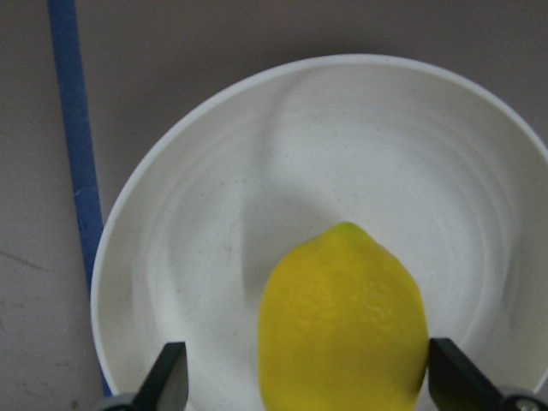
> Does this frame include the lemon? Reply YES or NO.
YES
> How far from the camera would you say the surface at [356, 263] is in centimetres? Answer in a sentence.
The distance from the camera to the surface at [356, 263] is 12.9 cm.
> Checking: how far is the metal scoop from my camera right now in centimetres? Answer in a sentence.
I don't see the metal scoop anywhere in the frame.
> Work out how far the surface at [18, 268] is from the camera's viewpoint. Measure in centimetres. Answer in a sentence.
In this image, the depth of the surface at [18, 268] is roughly 17.1 cm.
